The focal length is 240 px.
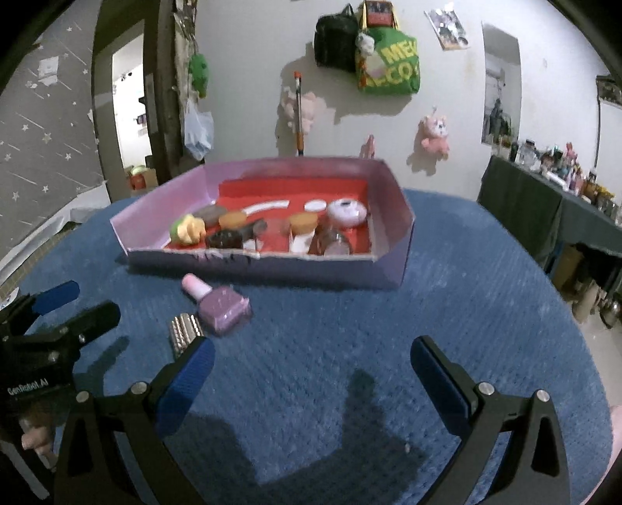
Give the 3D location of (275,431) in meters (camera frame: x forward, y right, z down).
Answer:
(0.110, -0.021, 0.091)

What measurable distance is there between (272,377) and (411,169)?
140.9 centimetres

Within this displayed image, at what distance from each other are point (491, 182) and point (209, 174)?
1.482 meters

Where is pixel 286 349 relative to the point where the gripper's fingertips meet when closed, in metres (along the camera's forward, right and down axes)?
(0.027, -0.018, 0.018)

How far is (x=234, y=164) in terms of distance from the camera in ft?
1.199

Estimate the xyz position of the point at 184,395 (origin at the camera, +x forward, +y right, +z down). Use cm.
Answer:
(7.2, -4.8, 4.8)

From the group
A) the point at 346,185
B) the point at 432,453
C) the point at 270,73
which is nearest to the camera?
the point at 432,453

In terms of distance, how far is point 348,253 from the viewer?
218mm

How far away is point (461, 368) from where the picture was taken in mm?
76

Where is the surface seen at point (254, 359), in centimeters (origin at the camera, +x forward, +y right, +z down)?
(15.0, -3.9, 6.1)

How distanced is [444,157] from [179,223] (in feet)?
4.498

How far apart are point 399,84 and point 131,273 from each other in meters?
1.266

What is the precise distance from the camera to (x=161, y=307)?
0.188 metres

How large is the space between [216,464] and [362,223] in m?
0.284

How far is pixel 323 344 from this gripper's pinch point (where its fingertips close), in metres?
0.034

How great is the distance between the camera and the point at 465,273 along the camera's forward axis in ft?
0.701

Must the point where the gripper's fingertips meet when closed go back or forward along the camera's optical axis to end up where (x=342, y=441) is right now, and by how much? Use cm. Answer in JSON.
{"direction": "back", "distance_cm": 2.5}

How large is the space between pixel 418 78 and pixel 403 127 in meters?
0.325

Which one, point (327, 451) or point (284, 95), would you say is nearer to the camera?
point (327, 451)

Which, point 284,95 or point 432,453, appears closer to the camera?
point 432,453

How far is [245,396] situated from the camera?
12.8 centimetres

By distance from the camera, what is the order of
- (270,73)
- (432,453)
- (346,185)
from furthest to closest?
(270,73)
(346,185)
(432,453)

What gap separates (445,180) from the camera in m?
1.214

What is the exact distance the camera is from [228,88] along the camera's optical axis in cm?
106.0

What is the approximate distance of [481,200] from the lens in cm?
118.8

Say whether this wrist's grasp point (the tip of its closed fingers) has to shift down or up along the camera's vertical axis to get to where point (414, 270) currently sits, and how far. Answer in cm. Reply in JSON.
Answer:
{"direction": "up", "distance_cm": 3.5}

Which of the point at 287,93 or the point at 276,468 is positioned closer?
the point at 276,468
